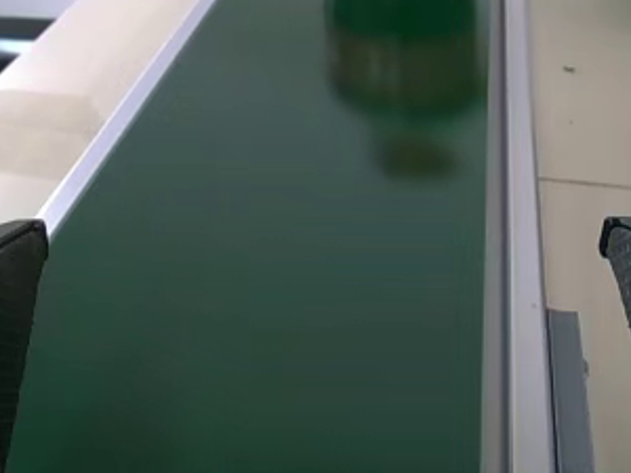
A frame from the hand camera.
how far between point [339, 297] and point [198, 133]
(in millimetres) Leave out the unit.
60
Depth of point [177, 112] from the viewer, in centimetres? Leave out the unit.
18.9
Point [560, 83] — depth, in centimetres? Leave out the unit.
34.9
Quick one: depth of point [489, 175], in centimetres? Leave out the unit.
17.0
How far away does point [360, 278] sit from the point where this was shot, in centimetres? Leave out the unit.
14.5
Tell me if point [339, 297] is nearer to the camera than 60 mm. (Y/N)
N
